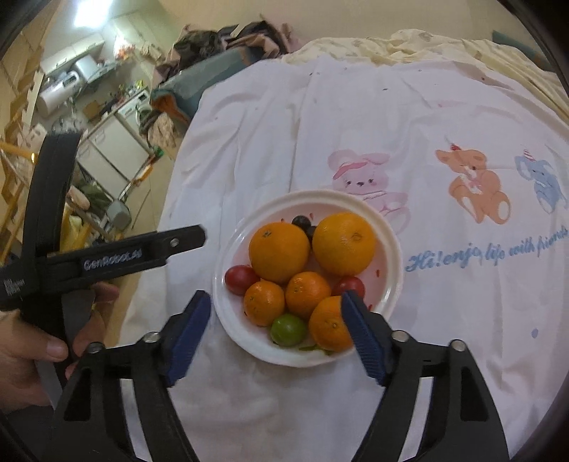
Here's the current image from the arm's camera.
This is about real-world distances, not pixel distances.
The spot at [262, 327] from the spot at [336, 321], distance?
87 mm
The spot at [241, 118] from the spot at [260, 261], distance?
385 mm
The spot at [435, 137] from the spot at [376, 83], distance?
252 mm
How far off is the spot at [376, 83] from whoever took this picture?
386 mm
